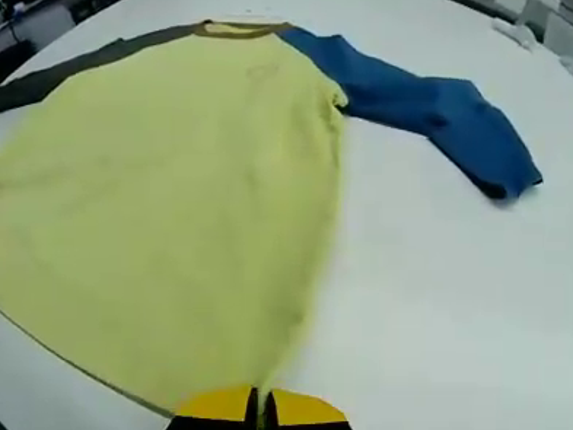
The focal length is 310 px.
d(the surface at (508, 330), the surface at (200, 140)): 25.1 cm
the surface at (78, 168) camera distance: 21.2 cm
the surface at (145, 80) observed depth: 28.9 cm
